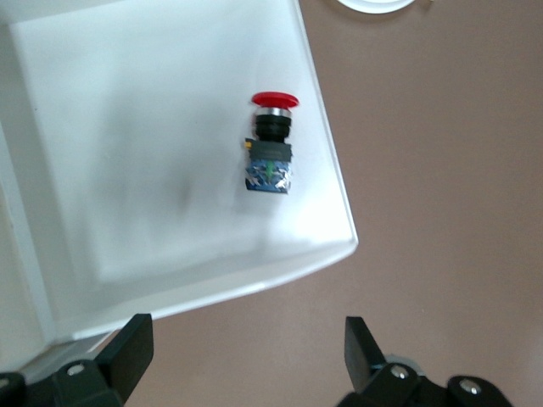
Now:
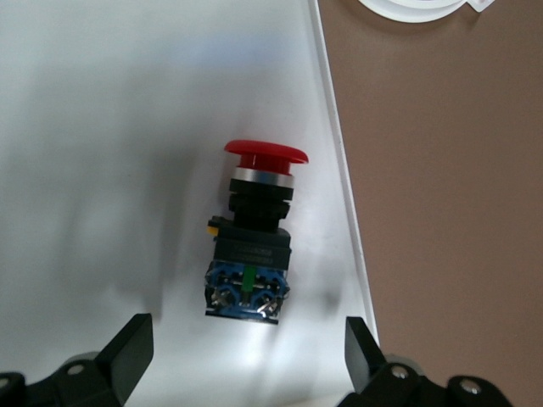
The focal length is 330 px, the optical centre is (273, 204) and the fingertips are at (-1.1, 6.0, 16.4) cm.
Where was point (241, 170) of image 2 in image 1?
[261, 109]
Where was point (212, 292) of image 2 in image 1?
[249, 177]
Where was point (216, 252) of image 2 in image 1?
[250, 156]
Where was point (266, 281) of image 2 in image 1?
[279, 170]
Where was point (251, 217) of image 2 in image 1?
[268, 134]
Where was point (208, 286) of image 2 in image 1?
[247, 174]
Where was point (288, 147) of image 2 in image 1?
[287, 94]
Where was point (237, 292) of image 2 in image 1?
[263, 176]
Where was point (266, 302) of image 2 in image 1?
[280, 182]
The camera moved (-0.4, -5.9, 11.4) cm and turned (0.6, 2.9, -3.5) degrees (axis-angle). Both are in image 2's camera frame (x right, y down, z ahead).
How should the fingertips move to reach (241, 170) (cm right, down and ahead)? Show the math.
Match in image 1: (261, 109)
Lens distortion: small
Corrected for the turn = (261, 109) rotated by (-0.6, -2.9, 3.5) degrees = (250, 111)
Parallax in y = 111 - 170 = -59 px
Pixels from centre = 111 - 204 = -93 px
Depth = (focal length × move down - pixels from centre × move ahead) / parallax = (330 × (-5.9) - (-93) × 11.4) / (-59) = (-1947 - (-1060.2)) / (-59) = -886.8 / (-59) = 15.0 cm
Right of the camera = (x - centre x) × depth / focal length = (241 - 273) × 15.0 / 330 = -1.5 cm
Down from the camera = (y - centre y) × depth / focal length = (170 - 204) × 15.0 / 330 = -1.5 cm
Offset = (right, down, depth) - fingertips = (-1.5, -1.5, 15.0) - (-1.1, 6.0, 16.4) = (-0.4, -7.5, -1.4) cm
If I closed now, would that point be between the fingertips? no
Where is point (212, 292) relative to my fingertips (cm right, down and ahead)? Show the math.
Match in image 1: (249, 177)
Lens distortion: small
Corrected for the turn = (249, 177) rotated by (-0.6, -2.9, 3.5) degrees = (234, 178)
Parallax in y = 178 - 292 = -114 px
Pixels from centre = 178 - 204 = -26 px
Depth = (focal length × move down - pixels from centre × move ahead) / parallax = (330 × (-5.9) - (-26) × 11.4) / (-114) = (-1947 - (-296.4)) / (-114) = -1650.6 / (-114) = 14.5 cm
Right of the camera = (x - centre x) × depth / focal length = (212 - 273) × 14.5 / 330 = -2.7 cm
Down from the camera = (y - centre y) × depth / focal length = (292 - 204) × 14.5 / 330 = 3.9 cm
Offset = (right, down, depth) - fingertips = (-2.7, 3.9, 14.5) - (-1.1, 6.0, 16.4) = (-1.6, -2.1, -1.9) cm
If I closed now, would that point be between the fingertips? no
